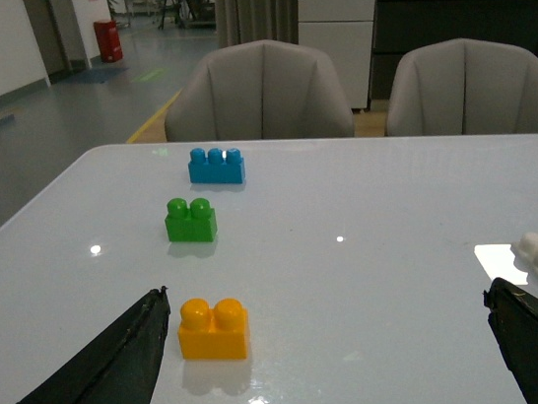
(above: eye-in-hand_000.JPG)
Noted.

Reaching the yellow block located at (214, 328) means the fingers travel 7.1 cm to the left, 21.7 cm down and 17.9 cm forward.
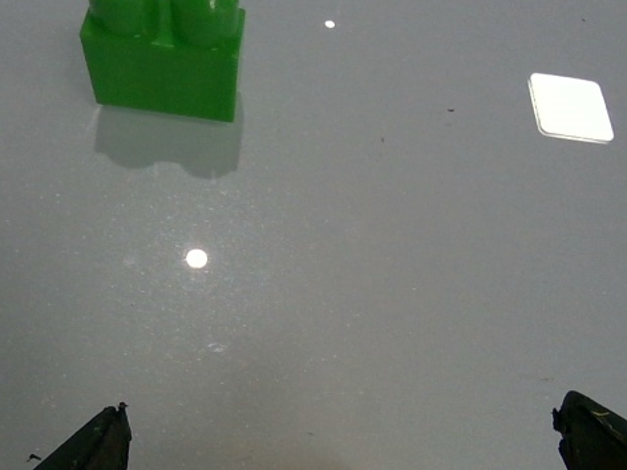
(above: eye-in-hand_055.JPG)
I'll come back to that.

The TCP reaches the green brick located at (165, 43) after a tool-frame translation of 5.4 cm to the left, 4.9 cm up and 14.9 cm forward.
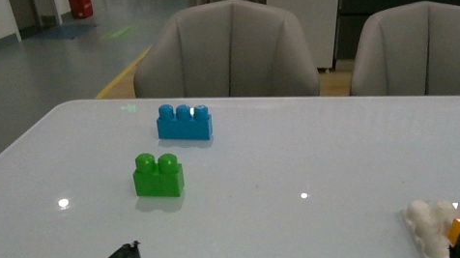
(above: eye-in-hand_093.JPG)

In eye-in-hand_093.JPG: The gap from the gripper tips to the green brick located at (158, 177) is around 44.8 cm.
